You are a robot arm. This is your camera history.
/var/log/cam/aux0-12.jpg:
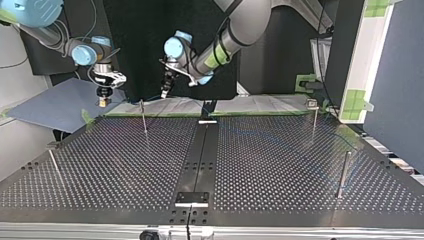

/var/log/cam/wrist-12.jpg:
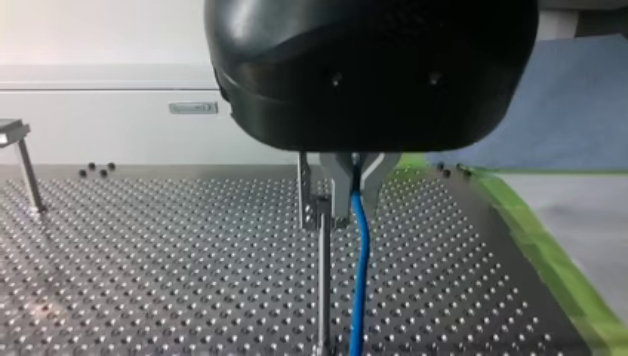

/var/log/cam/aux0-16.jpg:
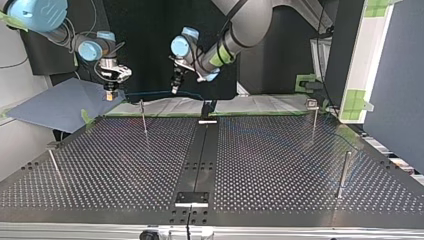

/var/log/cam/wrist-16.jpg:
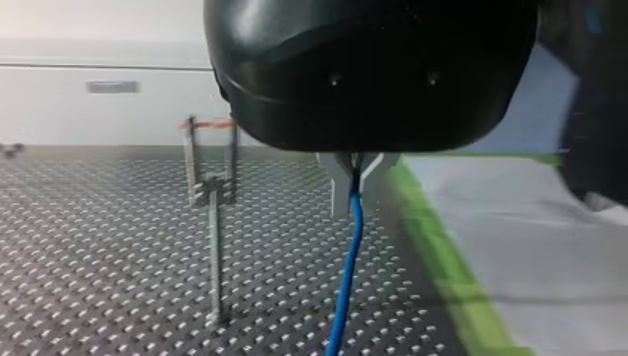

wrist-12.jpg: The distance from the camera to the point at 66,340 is 34.2 centimeters.
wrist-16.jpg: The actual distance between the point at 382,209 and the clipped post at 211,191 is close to 28.6 centimeters.
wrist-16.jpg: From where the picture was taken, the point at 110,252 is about 43.9 centimeters away.
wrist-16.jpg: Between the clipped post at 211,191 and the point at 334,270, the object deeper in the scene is the point at 334,270.
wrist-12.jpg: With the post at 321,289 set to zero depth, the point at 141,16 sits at 96.2 centimeters.
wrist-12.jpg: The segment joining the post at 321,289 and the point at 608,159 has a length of 66.8 centimeters.
